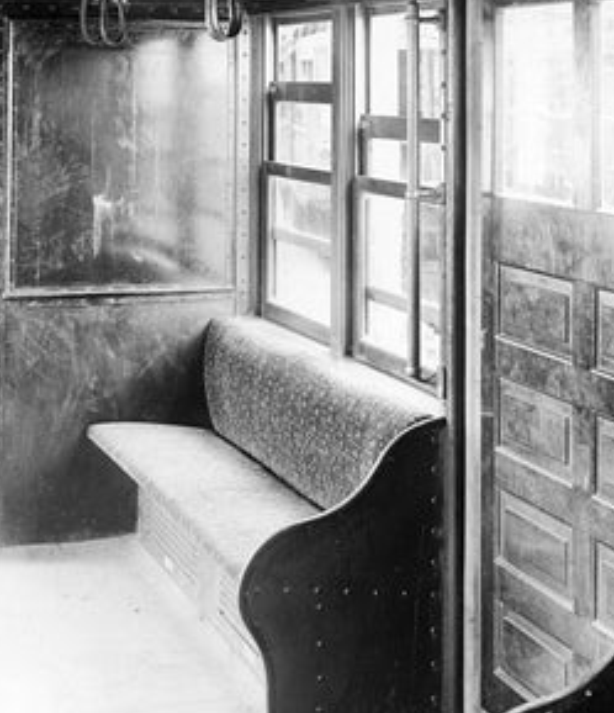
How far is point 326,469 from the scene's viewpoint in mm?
5068

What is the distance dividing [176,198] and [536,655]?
9.70ft

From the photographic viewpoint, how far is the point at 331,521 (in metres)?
4.49

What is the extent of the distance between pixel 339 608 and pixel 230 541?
42cm

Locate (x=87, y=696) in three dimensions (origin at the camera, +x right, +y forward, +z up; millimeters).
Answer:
(-695, 4944, -1069)

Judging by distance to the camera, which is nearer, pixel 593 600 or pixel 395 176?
pixel 593 600

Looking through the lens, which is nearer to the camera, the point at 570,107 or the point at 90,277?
the point at 570,107

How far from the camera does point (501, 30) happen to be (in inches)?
169

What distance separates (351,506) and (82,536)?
231 centimetres

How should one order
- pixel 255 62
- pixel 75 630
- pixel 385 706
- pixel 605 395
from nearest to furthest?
pixel 605 395, pixel 385 706, pixel 75 630, pixel 255 62

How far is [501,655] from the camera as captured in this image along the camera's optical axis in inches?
176

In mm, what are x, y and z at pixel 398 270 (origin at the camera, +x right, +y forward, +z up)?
(325, 5417, 308)

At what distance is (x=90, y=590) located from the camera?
19.6ft

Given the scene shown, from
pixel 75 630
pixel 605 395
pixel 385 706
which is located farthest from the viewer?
pixel 75 630

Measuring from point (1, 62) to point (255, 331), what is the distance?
5.01 feet

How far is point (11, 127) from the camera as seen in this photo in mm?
6212

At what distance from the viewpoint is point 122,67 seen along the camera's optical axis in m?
6.36

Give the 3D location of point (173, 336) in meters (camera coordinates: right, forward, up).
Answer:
(-0.57, 6.51, 0.09)

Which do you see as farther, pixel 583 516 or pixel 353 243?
pixel 353 243

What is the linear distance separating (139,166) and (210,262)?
524 millimetres

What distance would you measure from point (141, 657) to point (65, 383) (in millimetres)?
1503

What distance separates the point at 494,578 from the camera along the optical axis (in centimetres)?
451

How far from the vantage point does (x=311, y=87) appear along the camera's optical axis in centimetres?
601
